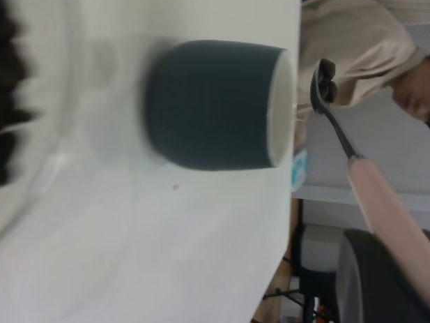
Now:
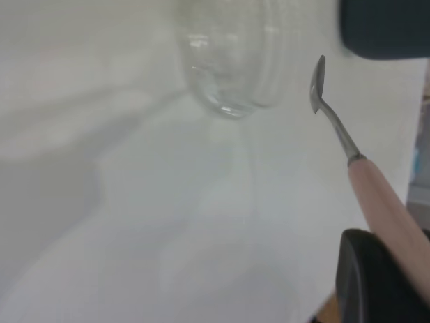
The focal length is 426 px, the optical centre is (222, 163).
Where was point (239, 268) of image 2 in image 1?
out of view
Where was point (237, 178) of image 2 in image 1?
out of view
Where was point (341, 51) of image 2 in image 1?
[153, 159]
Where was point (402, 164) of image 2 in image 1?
[275, 205]
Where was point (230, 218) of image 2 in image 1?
out of view
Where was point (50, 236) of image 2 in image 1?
out of view
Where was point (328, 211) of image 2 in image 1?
out of view
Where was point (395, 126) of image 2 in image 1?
[258, 177]
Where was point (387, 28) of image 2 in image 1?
[194, 145]
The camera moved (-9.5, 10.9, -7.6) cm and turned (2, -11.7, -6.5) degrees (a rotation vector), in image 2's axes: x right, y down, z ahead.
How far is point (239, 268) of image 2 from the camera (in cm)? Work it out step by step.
Same point in image 1: out of view, so can't triangulate
Depth by eye: about 30.3 cm
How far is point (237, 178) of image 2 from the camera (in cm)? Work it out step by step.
Same point in image 1: out of view, so can't triangulate
Depth by eye: about 28.0 cm
